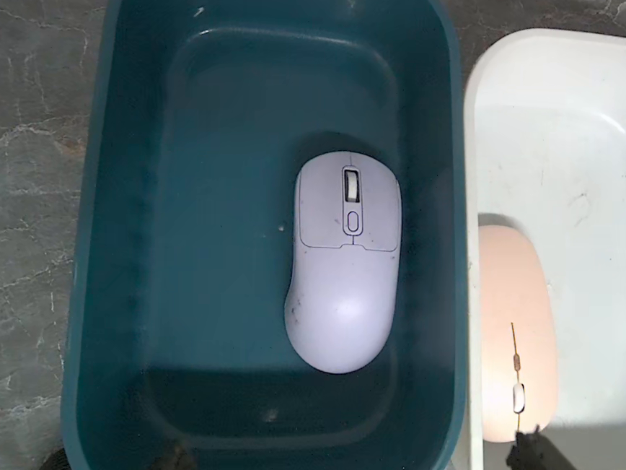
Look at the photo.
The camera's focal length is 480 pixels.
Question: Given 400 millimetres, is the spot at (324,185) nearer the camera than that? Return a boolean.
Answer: True

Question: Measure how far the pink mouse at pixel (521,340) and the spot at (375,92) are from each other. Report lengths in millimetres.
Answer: 156 millimetres

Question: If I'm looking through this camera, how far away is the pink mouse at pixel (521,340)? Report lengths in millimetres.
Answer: 257 millimetres

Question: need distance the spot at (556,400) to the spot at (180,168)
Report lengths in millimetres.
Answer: 240 millimetres

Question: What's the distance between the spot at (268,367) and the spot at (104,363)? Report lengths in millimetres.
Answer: 81 millimetres

